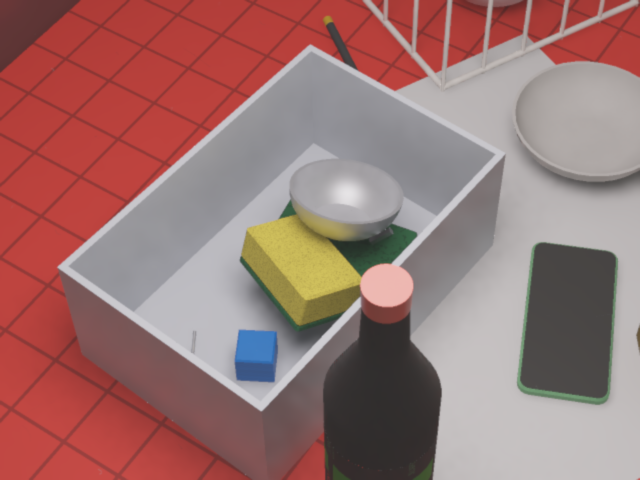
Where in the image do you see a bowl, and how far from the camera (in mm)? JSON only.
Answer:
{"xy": [345, 198], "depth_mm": 1122}

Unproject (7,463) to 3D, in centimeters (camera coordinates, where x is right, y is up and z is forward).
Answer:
(-24.2, -17.3, 104.3)

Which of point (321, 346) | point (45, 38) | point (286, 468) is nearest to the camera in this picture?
point (321, 346)

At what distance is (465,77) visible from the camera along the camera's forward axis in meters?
1.279

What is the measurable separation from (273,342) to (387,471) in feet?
0.737

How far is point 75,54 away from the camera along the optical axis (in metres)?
1.316

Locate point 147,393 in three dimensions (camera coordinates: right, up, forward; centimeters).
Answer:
(-13.6, -12.1, 106.0)

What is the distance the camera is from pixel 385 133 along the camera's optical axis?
1.151 meters

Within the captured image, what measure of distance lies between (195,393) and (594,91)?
50.4 centimetres

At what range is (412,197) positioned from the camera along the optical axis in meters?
1.188

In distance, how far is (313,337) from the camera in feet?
3.628

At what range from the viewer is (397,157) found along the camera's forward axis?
1163mm

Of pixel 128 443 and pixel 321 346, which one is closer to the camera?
pixel 321 346

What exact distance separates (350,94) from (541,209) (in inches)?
7.85

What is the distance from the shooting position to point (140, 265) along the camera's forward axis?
109.4 cm

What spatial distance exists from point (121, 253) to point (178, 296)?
0.089m

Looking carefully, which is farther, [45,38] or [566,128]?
[45,38]

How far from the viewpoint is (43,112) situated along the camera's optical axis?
126.9 cm
